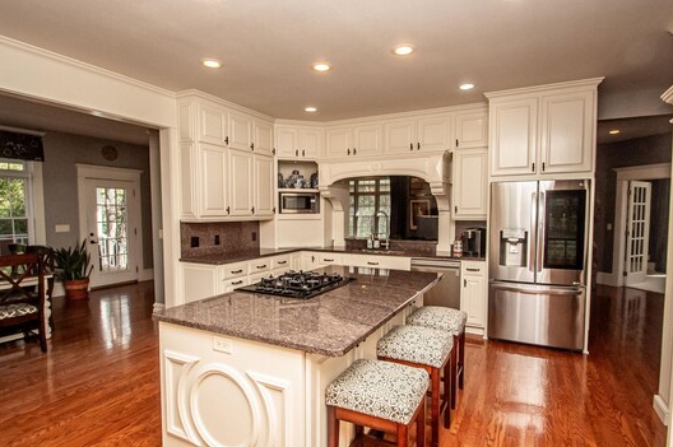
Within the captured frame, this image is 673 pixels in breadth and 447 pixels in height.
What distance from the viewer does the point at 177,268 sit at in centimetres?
405

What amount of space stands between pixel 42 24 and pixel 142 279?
571cm

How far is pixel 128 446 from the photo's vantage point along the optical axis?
220 centimetres

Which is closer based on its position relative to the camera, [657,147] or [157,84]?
[157,84]

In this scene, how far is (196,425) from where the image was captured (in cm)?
180

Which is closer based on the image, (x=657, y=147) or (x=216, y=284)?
(x=216, y=284)

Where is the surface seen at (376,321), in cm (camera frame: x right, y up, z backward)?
(19, -45, -164)

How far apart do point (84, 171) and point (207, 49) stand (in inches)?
191

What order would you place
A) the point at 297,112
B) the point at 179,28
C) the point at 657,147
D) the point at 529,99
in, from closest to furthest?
the point at 179,28
the point at 529,99
the point at 297,112
the point at 657,147

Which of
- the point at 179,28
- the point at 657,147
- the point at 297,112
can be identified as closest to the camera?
the point at 179,28

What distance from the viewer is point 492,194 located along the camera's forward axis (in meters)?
3.61

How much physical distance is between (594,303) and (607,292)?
105cm

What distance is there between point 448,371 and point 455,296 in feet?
5.61

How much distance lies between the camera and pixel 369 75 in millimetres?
3223

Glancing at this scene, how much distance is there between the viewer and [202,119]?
12.9ft

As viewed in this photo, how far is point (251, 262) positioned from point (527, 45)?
11.0ft

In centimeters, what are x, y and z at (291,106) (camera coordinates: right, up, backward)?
(-51, 137, -425)

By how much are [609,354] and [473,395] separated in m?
1.76

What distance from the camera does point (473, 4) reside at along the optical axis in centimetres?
204

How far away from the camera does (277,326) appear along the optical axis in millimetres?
1598

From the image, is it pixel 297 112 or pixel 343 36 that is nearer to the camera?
pixel 343 36

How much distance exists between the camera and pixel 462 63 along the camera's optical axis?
2.87m

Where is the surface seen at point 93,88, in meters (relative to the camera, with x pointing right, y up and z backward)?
(-2.05, 1.15, -3.22)
